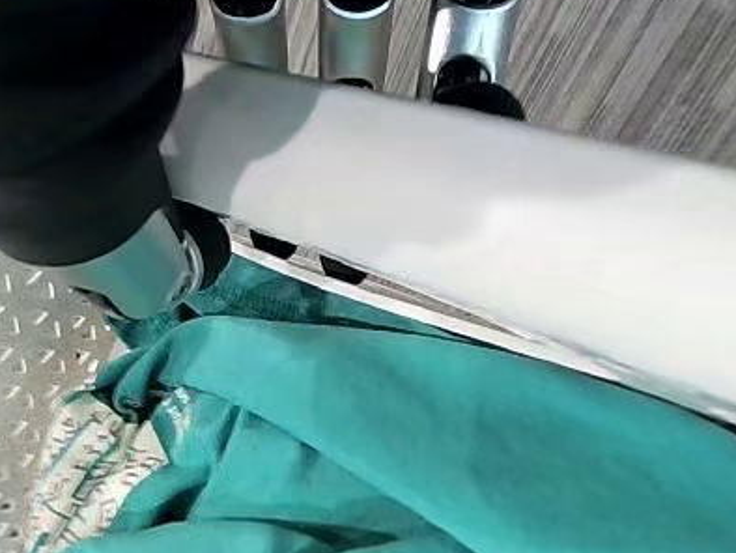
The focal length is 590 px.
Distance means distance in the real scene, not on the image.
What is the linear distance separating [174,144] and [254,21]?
0.136ft

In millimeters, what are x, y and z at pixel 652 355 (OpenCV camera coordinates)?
(38, 11, 85)

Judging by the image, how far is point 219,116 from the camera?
0.09m

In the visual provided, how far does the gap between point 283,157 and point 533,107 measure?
2.461 ft

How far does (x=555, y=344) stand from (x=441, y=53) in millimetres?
66

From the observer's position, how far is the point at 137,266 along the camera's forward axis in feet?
0.28

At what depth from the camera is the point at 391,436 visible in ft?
0.39

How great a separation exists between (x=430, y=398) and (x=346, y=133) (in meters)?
0.06

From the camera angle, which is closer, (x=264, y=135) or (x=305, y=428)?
(x=264, y=135)

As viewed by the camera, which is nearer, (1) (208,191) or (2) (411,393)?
(1) (208,191)

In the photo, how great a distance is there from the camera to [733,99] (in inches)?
24.39

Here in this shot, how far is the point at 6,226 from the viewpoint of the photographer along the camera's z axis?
0.06 m

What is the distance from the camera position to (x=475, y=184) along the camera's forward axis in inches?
3.19

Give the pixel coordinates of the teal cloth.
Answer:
[340, 505]

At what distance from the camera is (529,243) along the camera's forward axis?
0.08 metres

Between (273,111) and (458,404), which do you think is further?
(458,404)

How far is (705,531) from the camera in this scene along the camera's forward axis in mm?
102

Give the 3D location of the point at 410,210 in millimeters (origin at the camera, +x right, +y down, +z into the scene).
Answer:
(6, -9, 84)
